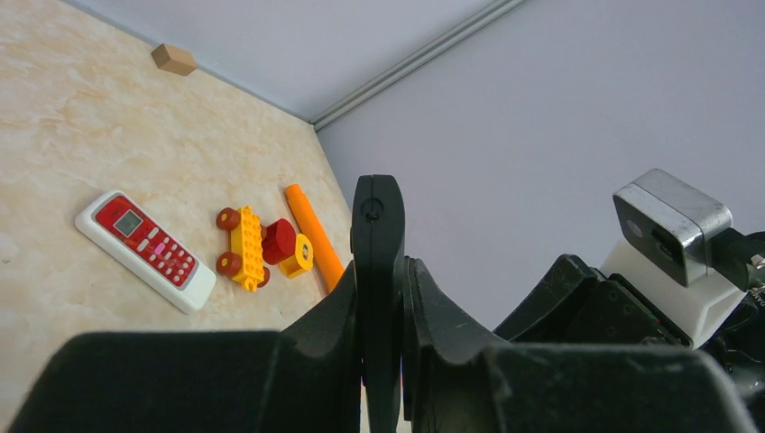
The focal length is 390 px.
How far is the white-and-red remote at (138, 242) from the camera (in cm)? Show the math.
Physical size ≈ 13.2 cm
Endpoints: (91, 204), (207, 298)
Size in pixels = √((207 − 91)² + (298 − 204)²) = 149 px
Depth = focal length × physical size ÷ size in pixels = 390 × 13.2 ÷ 149 = 34.6 cm
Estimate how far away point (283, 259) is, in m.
0.534
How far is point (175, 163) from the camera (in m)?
0.463
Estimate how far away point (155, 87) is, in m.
0.495
